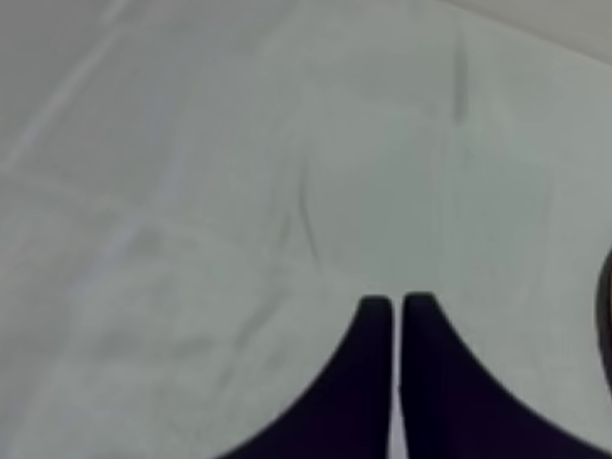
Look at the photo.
**Question:** How far is point (247, 367) located from point (165, 15) in cm?
**Answer:** 33.6

**Question:** Is the camera more than 70cm away from point (116, 12)? Reply YES or NO.
**Answer:** NO

**Question:** If I'm looking through this camera, how far away is point (569, 320) in cm?
**Answer:** 37.8

**Question:** Could you tell me how far apart point (379, 165) and point (318, 185) really are in cm?
**Answer:** 5.1

**Question:** What's the distance from my viewpoint to point (379, 165) in cm?
**Answer:** 45.0

**Question:** does point (505, 352) sit further than 90cm away from the lens
Reply YES or NO.
**Answer:** NO

